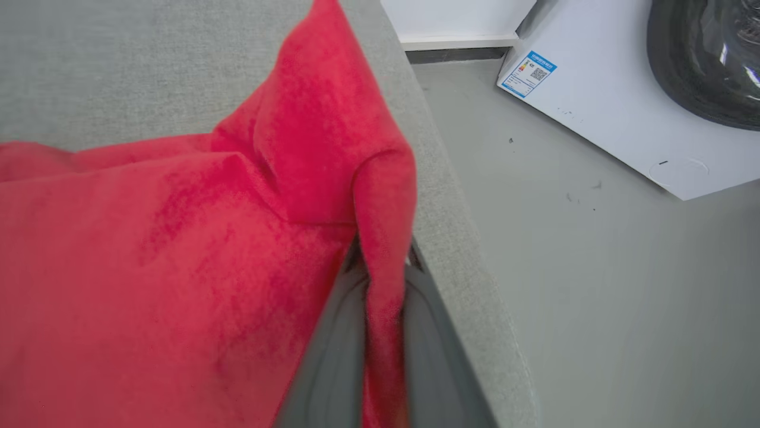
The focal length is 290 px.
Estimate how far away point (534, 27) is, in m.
0.67
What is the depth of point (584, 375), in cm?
56.1
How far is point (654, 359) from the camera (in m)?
0.62
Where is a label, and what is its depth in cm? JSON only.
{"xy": [534, 69], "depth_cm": 70.6}
